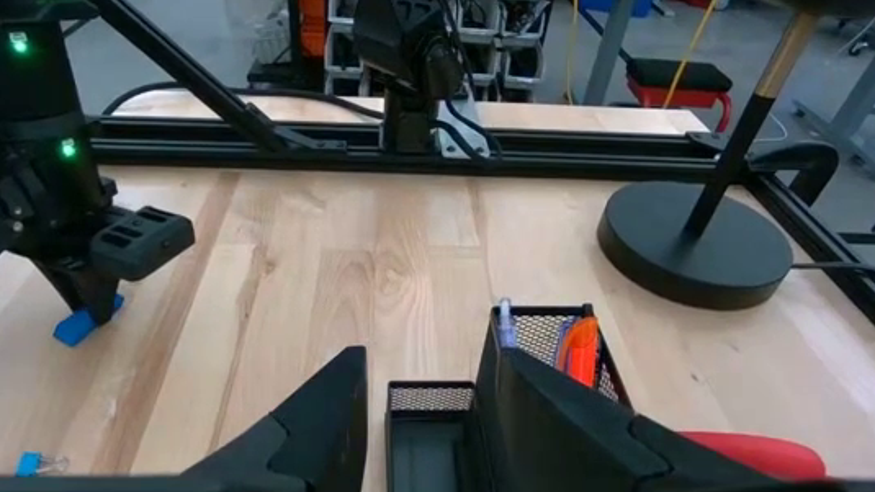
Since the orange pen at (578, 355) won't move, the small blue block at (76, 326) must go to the right in the image to meet it.
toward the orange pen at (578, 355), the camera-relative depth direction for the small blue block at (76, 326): closer
